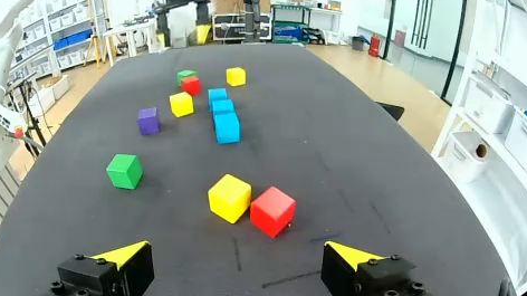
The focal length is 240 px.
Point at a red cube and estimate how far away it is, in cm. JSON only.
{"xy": [272, 209], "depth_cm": 20.3}
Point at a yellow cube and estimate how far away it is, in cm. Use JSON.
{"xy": [230, 196], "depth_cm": 21.5}
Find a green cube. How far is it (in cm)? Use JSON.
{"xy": [125, 168], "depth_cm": 24.3}
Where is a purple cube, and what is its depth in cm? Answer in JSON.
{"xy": [147, 120], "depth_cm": 33.0}
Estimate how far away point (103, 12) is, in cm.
302.5
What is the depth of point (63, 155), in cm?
30.6
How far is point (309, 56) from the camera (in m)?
0.683
